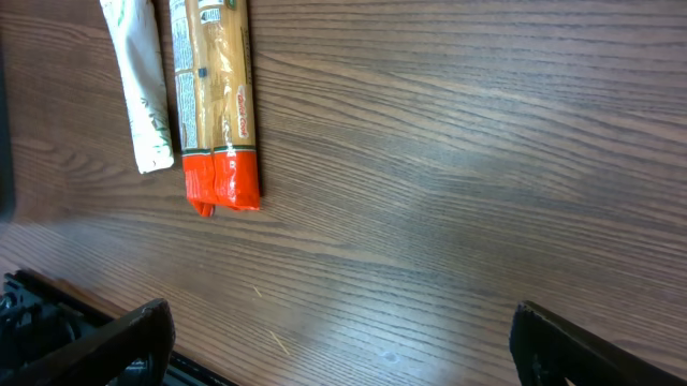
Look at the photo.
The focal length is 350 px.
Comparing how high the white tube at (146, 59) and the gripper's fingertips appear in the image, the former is higher.
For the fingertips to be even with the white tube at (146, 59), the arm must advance 31.7 centimetres.
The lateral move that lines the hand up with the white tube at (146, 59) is 20.7 centimetres to the left.
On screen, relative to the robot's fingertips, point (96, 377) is lower.
